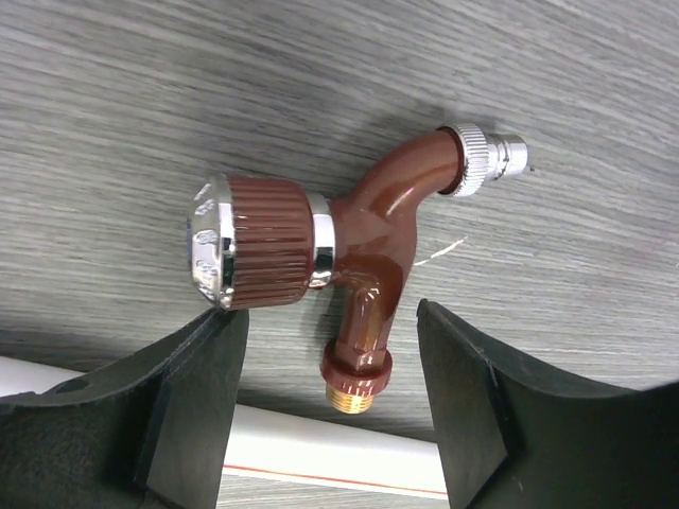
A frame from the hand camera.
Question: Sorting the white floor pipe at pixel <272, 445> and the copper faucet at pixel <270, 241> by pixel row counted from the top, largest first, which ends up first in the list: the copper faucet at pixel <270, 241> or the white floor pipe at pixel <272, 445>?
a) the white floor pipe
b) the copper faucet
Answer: a) the white floor pipe

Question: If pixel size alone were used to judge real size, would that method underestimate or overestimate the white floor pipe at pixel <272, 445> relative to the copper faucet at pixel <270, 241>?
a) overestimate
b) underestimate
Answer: b) underestimate

